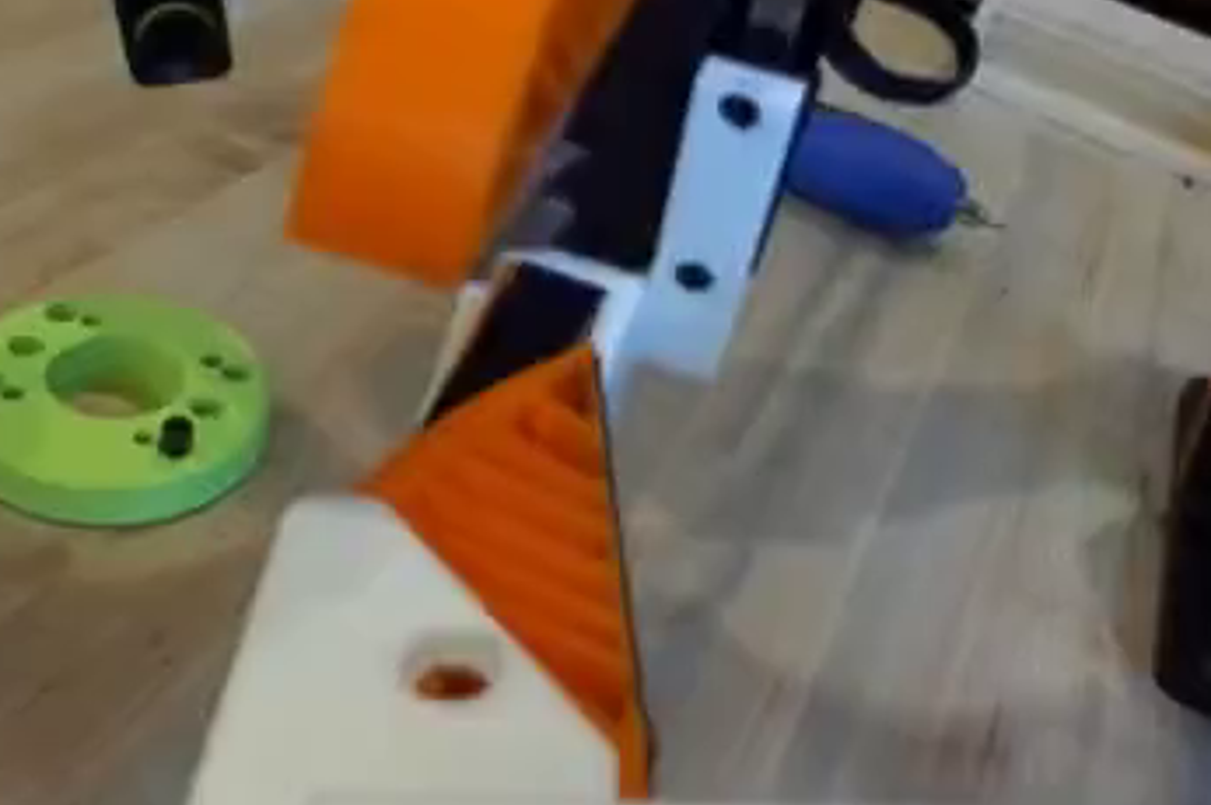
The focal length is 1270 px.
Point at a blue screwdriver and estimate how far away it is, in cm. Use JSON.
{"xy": [866, 173], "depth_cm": 58.7}
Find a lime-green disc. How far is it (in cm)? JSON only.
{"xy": [110, 390], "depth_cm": 39.4}
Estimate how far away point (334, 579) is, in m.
0.120
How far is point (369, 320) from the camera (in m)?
0.461
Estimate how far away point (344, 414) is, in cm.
41.9
